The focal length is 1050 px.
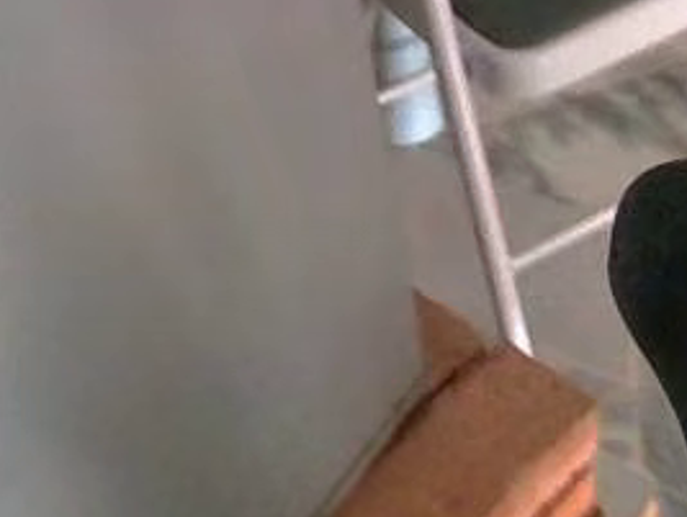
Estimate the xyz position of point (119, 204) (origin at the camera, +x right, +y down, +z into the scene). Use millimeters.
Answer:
(-96, -23, 441)

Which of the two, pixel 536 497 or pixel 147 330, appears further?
pixel 536 497

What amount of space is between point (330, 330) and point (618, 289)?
0.519 metres

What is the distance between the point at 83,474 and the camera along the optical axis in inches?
19.21

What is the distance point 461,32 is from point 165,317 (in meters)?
0.350

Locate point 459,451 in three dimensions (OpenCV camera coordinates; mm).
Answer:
(77, 130, 749)

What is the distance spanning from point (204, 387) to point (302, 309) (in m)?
0.078

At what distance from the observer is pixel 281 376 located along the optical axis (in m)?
0.598

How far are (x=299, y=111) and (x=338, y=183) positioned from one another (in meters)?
0.064

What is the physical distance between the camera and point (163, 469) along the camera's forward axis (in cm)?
53.8

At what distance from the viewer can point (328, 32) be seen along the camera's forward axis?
1.681ft

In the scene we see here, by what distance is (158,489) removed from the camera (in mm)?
540

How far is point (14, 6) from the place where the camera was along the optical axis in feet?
1.181

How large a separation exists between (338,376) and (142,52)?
0.959ft

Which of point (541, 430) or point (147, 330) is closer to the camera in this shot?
point (147, 330)

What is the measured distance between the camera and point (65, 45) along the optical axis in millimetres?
386

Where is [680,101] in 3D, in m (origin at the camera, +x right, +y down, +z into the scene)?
(0.377, -0.179, 1.211)

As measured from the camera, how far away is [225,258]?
515 millimetres

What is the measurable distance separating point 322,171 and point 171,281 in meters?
0.112

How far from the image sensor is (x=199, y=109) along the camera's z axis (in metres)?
0.460
